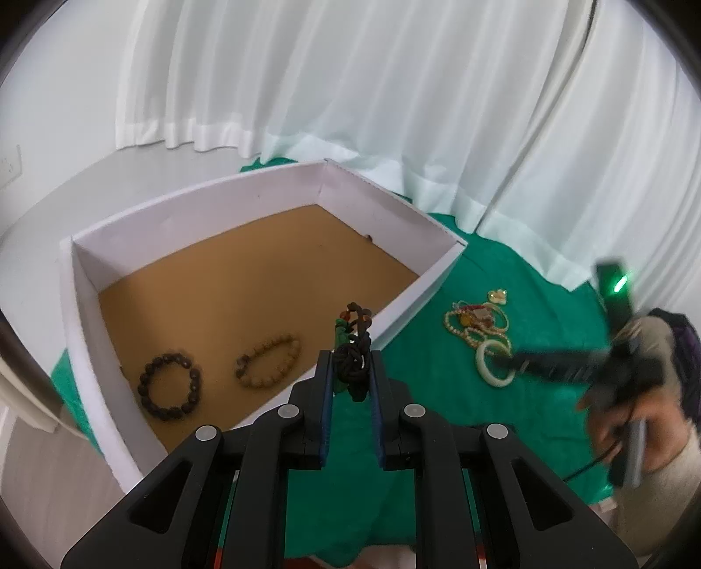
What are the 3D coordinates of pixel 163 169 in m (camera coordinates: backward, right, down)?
(-0.530, -0.480, -0.312)

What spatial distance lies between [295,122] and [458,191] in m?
0.453

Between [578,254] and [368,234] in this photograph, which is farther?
[578,254]

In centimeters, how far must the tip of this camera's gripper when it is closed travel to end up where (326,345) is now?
18.7

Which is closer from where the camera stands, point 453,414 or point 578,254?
point 453,414

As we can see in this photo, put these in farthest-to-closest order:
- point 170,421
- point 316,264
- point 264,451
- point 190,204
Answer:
point 316,264
point 190,204
point 170,421
point 264,451

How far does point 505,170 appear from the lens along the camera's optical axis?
53.4cm

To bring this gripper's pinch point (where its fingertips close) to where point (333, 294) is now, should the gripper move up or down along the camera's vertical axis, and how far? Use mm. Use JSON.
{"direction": "up", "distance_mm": 27}

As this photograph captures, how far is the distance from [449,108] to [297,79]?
1.178 ft

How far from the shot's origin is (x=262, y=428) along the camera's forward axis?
69mm

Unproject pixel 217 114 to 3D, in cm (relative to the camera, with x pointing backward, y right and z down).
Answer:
(-59.0, -37.6, -50.2)

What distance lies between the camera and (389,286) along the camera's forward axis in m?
0.418

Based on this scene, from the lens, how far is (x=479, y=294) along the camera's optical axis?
0.473m

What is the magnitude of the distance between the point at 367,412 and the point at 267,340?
13.6 centimetres

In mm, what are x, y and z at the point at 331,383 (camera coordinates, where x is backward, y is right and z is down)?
(-98, -6, 36)

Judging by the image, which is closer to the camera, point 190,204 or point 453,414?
point 453,414

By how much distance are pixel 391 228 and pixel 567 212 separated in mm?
535

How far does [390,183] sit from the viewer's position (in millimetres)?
670

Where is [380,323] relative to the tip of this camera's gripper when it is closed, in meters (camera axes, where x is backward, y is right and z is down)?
(-0.098, 0.027, -0.006)

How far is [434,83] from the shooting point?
0.469 metres

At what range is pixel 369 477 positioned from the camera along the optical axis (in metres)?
0.211

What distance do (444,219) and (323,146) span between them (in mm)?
366

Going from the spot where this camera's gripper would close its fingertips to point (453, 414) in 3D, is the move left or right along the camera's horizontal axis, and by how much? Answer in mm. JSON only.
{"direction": "right", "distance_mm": 126}

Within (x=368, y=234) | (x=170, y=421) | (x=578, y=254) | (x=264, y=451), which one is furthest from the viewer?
(x=578, y=254)

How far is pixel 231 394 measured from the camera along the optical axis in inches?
9.38

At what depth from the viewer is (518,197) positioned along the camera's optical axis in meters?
0.569

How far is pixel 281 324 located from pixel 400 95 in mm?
576
